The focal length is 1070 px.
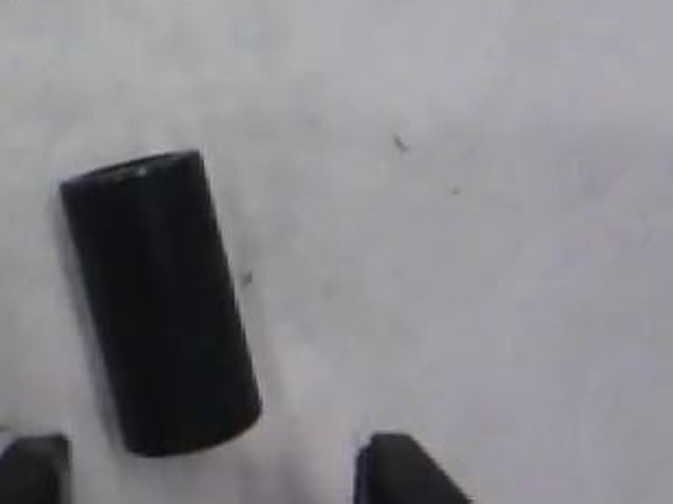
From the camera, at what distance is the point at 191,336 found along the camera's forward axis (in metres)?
0.122

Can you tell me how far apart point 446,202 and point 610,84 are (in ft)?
0.092

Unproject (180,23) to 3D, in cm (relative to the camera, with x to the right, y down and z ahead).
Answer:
(-1.9, -2.8, 13.1)

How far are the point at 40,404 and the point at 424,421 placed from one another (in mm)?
52

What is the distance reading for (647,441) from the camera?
6.37 inches

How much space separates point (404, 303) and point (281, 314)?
1.7cm

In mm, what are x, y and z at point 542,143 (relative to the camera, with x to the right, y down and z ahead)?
(27, -15, 149)

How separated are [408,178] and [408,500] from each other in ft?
0.184

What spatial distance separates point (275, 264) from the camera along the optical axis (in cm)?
14.0

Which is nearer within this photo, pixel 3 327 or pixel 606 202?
pixel 3 327

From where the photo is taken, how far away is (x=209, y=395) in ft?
0.408

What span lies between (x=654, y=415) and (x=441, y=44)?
62 mm

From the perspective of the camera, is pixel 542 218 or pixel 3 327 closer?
pixel 3 327

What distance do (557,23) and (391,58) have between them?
0.024 meters

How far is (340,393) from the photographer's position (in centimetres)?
14.6

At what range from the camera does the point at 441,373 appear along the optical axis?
0.150 m

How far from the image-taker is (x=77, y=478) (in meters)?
0.136

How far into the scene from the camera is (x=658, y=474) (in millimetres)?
163

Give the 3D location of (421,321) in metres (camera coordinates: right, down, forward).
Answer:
(0.011, 0.009, 0.148)

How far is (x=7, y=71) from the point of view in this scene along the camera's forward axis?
125 millimetres
